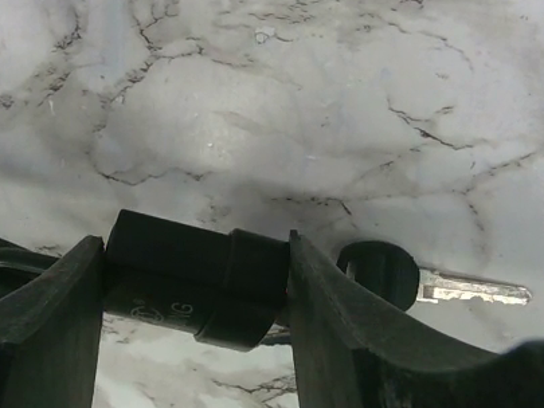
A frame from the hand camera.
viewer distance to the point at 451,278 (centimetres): 19
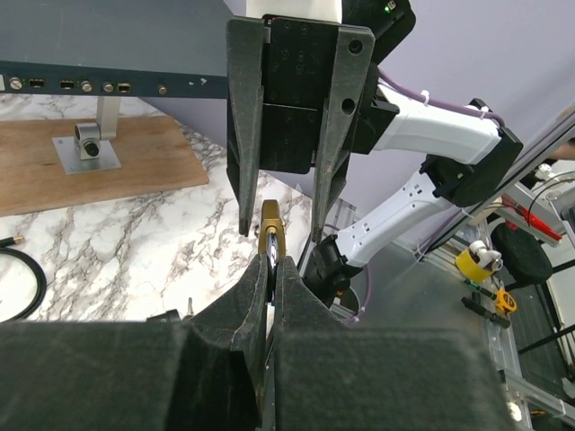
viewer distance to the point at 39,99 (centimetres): 75
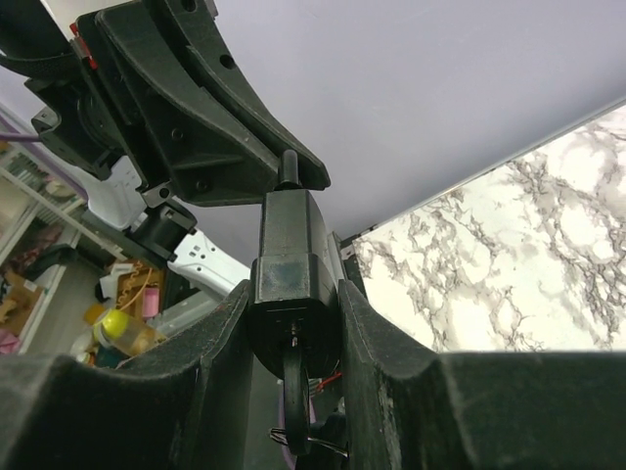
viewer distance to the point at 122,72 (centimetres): 17
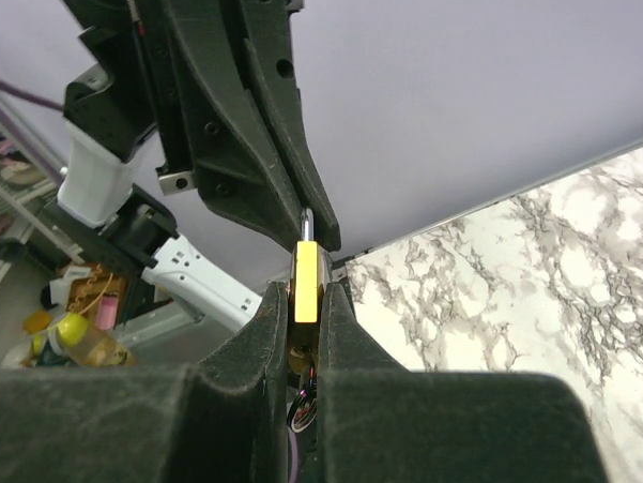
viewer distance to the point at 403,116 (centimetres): 70
